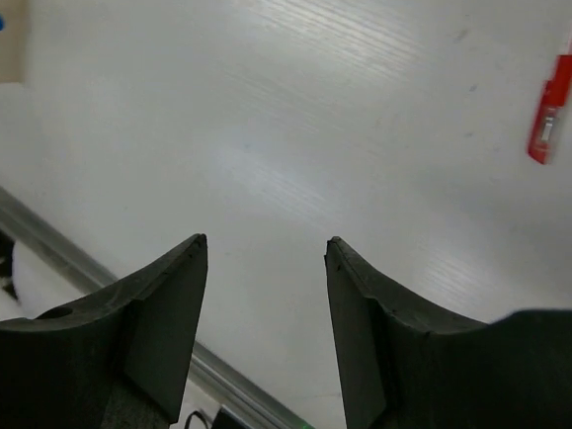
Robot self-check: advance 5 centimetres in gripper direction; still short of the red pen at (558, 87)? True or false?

true

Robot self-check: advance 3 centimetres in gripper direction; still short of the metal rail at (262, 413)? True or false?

false

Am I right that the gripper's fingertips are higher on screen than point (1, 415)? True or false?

True.

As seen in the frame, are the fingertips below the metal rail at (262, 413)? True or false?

False.

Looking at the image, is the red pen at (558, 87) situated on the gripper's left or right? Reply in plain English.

From the hand's current position, the red pen at (558, 87) is to the right.

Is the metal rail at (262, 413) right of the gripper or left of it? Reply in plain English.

The metal rail at (262, 413) lies to the gripper's left.

